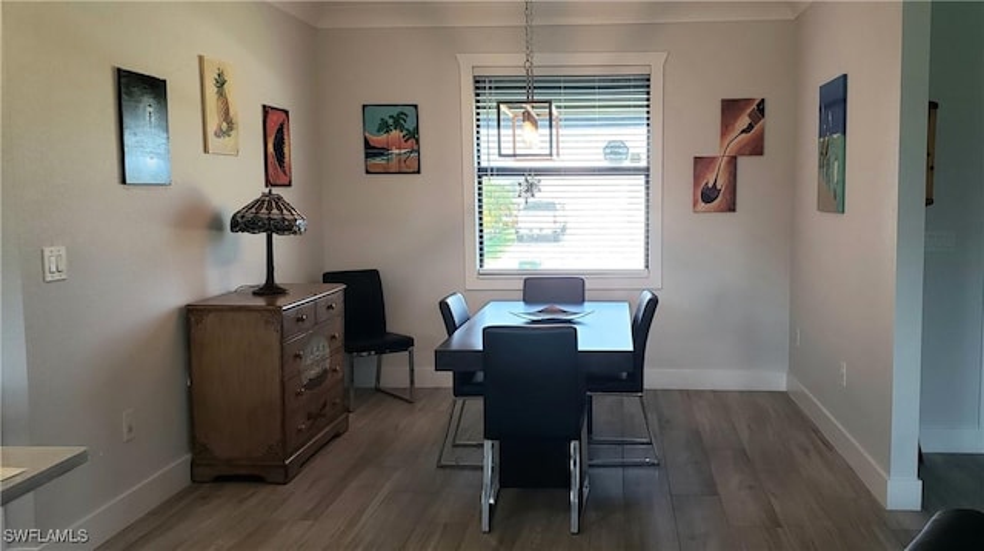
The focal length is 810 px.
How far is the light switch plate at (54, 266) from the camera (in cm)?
305.1
